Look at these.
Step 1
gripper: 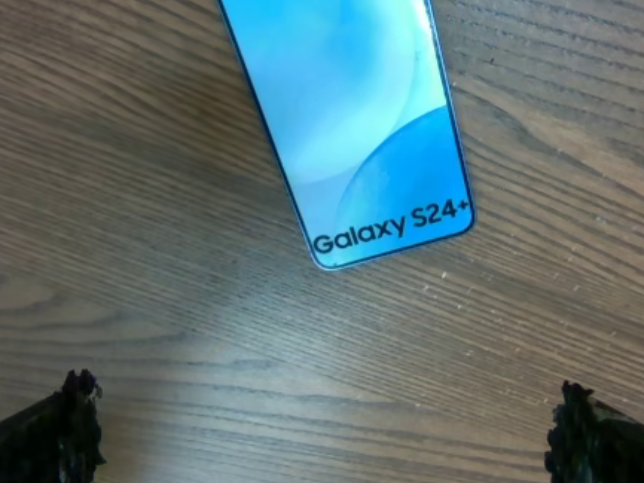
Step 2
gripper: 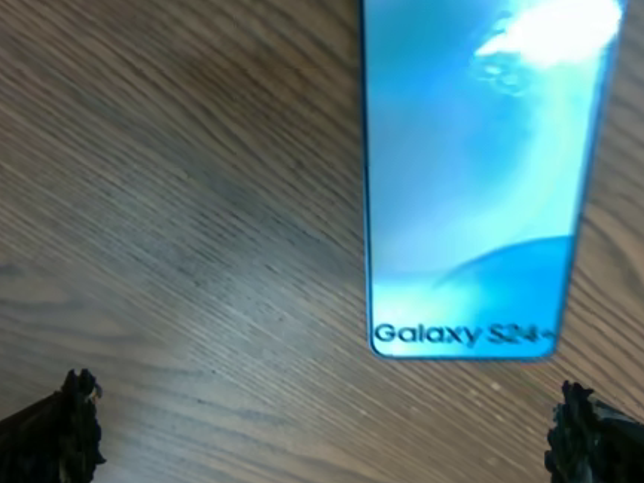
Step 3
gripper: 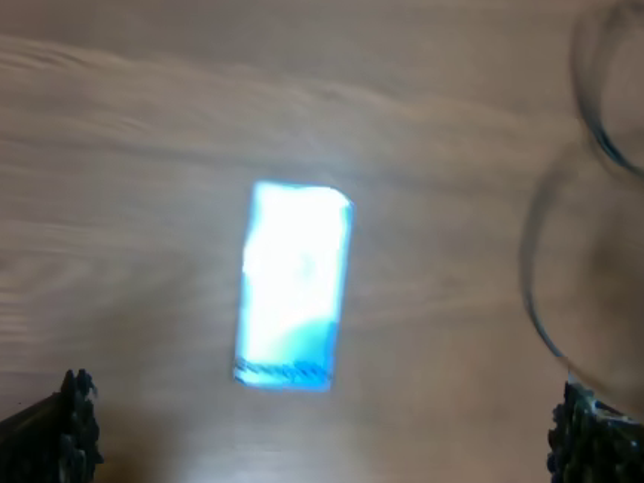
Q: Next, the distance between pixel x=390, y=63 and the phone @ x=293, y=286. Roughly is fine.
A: 21 cm
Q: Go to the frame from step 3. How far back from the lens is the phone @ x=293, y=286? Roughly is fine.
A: 39 cm
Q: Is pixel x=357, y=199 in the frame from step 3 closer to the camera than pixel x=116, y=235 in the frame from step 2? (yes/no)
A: no
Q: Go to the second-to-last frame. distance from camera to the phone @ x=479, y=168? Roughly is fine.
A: 16 cm
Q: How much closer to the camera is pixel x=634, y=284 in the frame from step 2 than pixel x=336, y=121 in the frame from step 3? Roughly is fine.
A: 22 cm
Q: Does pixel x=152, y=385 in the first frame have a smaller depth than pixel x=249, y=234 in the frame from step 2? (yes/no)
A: no
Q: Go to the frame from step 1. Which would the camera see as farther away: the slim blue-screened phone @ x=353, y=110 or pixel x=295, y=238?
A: pixel x=295, y=238
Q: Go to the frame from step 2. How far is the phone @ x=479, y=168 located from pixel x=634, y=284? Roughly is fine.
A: 8 cm
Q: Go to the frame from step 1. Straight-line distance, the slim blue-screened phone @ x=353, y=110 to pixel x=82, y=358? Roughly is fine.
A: 19 cm
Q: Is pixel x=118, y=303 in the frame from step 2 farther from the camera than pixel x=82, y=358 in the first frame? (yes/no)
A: no
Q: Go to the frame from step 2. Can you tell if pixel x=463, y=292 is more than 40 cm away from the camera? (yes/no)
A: no
